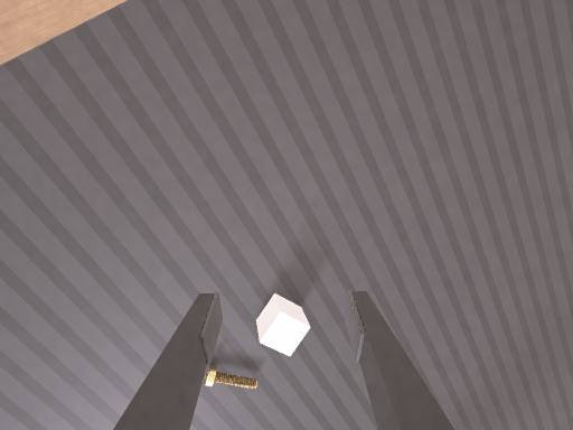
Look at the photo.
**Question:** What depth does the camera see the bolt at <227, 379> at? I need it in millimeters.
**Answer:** Roughly 220 millimeters

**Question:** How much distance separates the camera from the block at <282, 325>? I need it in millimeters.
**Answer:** Roughly 198 millimeters

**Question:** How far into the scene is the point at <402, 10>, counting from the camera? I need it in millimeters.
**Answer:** Roughly 199 millimeters

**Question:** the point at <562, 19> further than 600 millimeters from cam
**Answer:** No

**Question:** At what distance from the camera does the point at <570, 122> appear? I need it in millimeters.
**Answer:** Roughly 255 millimeters

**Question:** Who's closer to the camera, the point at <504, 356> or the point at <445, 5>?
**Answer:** The point at <445, 5>

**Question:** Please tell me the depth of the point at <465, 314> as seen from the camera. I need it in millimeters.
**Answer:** Roughly 277 millimeters

